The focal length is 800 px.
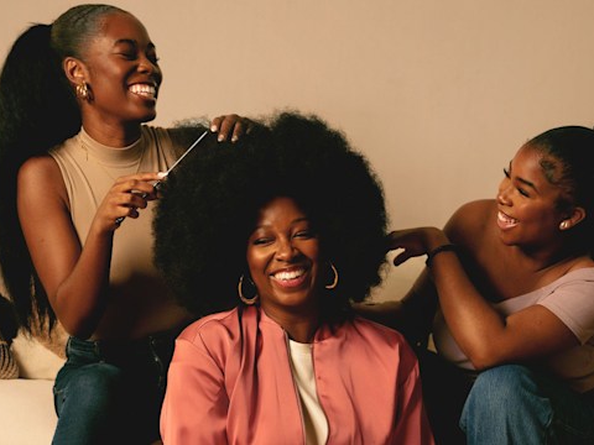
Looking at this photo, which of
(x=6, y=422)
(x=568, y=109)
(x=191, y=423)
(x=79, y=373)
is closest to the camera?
(x=191, y=423)

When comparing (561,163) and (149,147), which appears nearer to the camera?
(561,163)

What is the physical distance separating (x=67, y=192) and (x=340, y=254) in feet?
1.98

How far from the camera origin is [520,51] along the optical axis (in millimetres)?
2440

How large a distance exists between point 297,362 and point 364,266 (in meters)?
0.24

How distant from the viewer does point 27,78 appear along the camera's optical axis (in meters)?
1.75

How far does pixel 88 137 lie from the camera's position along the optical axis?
5.70ft

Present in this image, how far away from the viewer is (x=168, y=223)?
1551 mm

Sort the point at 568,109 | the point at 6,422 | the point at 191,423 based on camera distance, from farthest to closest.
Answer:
the point at 568,109 → the point at 6,422 → the point at 191,423

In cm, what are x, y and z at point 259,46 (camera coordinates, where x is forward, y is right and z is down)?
(253, -12, -55)

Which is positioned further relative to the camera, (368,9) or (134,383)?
(368,9)

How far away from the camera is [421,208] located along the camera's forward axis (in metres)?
2.53

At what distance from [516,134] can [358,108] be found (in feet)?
1.64

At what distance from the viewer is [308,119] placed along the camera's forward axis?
159cm

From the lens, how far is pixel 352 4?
2480 millimetres

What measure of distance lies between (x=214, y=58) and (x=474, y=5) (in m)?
0.83

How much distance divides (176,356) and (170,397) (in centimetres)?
8

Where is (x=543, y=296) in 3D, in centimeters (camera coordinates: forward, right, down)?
(160, 50, 15)

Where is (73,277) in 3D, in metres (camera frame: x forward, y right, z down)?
(1.58, -0.43, 0.11)

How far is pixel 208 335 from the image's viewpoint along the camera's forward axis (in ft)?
4.73

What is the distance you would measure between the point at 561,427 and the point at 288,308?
0.56m

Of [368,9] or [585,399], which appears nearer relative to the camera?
[585,399]

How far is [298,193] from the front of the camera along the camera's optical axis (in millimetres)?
1479
